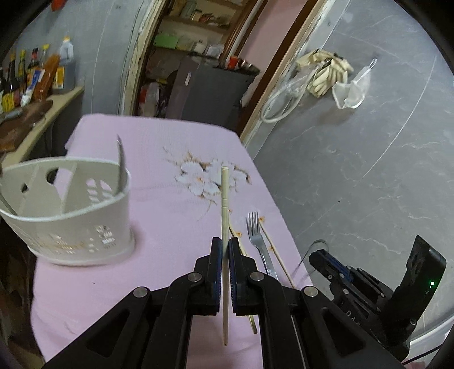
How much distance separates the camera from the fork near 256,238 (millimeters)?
Approximately 314 mm
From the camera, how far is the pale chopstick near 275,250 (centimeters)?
Approximately 31.2 cm
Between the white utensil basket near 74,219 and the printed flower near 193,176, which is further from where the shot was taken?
The printed flower
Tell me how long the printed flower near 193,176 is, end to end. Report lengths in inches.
Approximately 3.9 in
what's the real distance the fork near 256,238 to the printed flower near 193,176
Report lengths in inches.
Approximately 7.1 in
